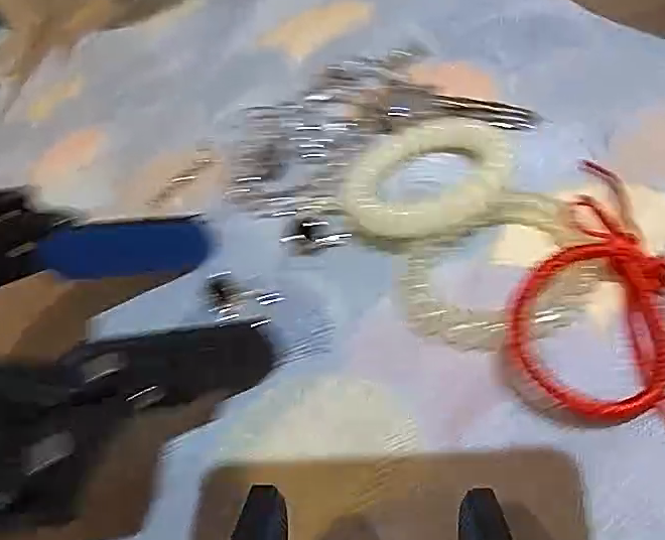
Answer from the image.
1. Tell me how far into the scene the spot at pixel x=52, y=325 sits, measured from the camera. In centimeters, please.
The depth is 22.7 cm.
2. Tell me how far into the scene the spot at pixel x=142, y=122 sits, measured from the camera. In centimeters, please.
The depth is 29.5 cm.
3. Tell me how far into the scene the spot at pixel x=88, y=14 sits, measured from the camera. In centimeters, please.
The depth is 46.3 cm.
